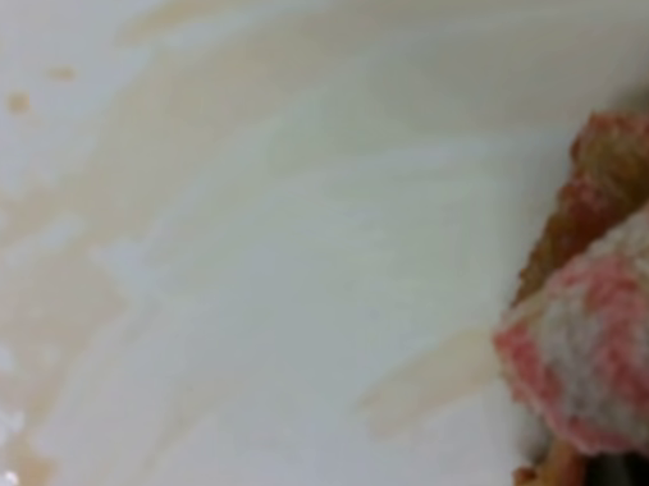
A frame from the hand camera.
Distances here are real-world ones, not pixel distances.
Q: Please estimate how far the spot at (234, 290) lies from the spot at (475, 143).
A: Straight line: 2 inches.
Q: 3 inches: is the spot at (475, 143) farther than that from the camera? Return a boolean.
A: True
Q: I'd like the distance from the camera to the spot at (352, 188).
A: About 6 inches.
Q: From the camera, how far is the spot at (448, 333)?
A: I'd estimate 6 inches.
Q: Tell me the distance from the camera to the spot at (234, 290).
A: The spot at (234, 290) sits about 6 inches away.
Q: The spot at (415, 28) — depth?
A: About 6 inches.
